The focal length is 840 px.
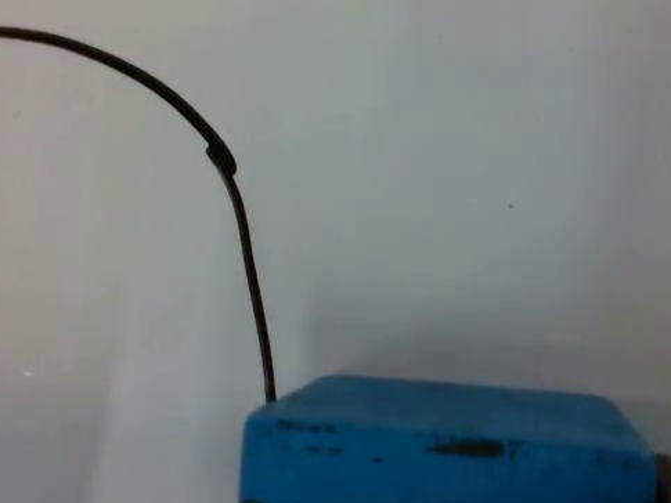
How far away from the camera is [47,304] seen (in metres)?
0.17

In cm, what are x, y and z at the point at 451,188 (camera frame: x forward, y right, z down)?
(15.6, 2.2, -1.2)

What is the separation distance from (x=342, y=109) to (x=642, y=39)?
55mm

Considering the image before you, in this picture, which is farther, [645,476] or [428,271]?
[428,271]

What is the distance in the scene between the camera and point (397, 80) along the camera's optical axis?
160 mm

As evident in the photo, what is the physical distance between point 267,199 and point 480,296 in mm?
45

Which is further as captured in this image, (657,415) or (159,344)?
(159,344)

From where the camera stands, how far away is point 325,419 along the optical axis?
0.11 metres

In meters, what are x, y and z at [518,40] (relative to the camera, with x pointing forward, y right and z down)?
(0.156, 0.033, -0.039)

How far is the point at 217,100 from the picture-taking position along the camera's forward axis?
168 millimetres

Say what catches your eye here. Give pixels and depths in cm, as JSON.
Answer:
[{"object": "circle", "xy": [235, 196], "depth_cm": 16.4}, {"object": "blue cube", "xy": [444, 500], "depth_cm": 10.3}]

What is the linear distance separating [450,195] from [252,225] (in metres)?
0.04

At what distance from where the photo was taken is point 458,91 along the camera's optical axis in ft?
0.52

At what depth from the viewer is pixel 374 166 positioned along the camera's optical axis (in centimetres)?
16.0

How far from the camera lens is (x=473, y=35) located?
157 mm

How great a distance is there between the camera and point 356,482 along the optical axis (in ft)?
0.35

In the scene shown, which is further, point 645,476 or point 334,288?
point 334,288
